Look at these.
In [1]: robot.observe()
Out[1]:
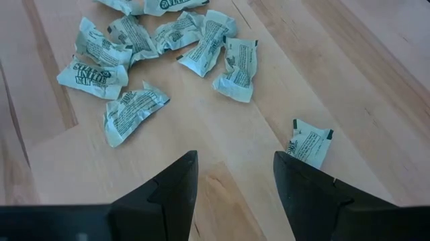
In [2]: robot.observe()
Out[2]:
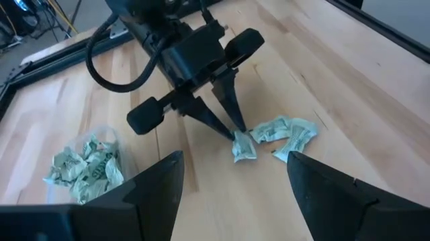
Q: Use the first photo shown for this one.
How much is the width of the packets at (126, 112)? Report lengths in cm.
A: Approximately 2.6 centimeters
